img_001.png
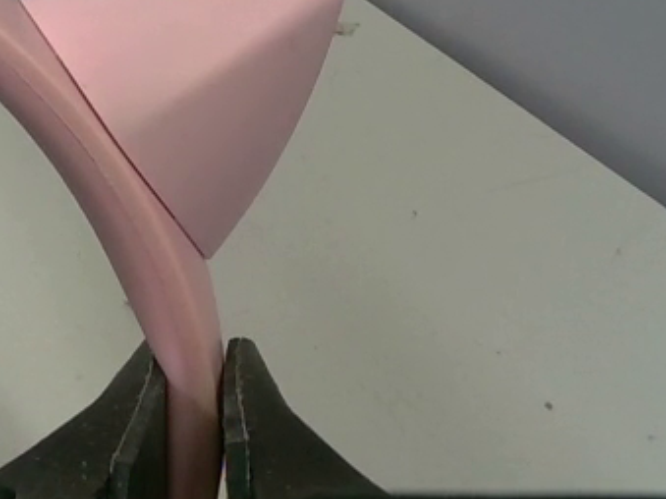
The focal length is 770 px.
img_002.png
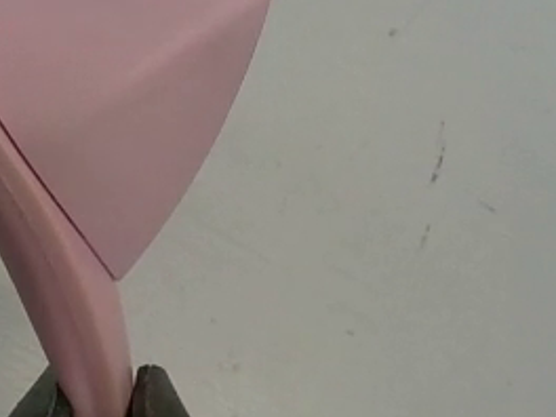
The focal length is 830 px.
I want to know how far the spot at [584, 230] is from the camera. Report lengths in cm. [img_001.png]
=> 70.3
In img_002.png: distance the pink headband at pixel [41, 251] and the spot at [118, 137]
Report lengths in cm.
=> 1.9
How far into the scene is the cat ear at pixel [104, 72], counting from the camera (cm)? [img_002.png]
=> 11.0
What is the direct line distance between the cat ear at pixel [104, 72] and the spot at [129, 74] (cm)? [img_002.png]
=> 0.3
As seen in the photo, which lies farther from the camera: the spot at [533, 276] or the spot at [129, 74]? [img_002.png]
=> spot at [533, 276]
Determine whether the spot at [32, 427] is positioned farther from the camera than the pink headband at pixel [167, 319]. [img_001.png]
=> Yes.
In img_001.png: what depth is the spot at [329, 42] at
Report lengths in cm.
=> 12.3
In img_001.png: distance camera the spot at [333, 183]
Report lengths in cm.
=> 74.3
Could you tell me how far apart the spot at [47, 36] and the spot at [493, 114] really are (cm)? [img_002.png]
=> 35.5
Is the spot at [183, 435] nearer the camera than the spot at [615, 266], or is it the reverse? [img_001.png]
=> spot at [183, 435]
